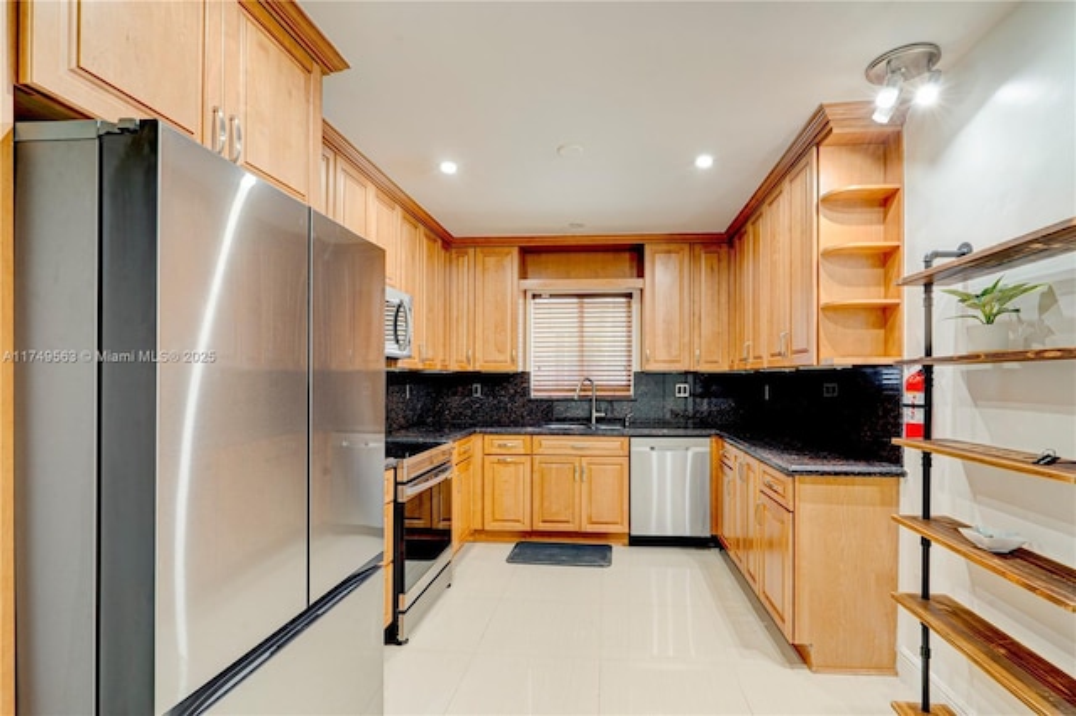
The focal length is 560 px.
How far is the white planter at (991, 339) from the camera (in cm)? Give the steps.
Endpoints: (966, 337), (1010, 337)
Physical span ≈ 14.1 cm
Span in pixels = 1010 − 966 = 44 px
Distance from the camera = focal length × physical span / span in pixels = 560 × 14.1 / 44 = 179.5 cm
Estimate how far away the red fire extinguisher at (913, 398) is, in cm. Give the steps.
Endpoints: (914, 366), (914, 438)
Physical span ≈ 29.3 cm
Span in pixels = 438 − 366 = 72 px
Distance from the camera = focal length × physical span / span in pixels = 560 × 29.3 / 72 = 227.9 cm
